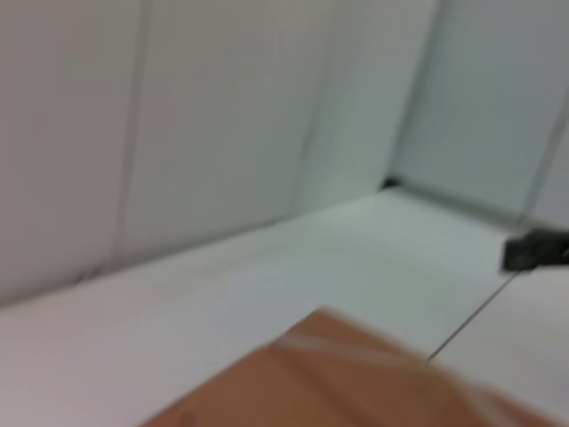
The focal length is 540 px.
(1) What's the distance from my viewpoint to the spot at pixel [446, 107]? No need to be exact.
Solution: ~48in
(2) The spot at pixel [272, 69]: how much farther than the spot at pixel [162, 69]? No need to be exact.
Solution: ~6in
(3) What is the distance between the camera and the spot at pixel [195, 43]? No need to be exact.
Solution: ~28in
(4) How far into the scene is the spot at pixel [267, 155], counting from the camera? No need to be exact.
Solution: ~36in
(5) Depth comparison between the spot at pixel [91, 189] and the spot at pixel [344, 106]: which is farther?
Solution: The spot at pixel [344, 106]
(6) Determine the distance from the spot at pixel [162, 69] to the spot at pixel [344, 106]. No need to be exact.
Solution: ~18in
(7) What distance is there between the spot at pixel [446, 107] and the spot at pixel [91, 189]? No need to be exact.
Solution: ~33in
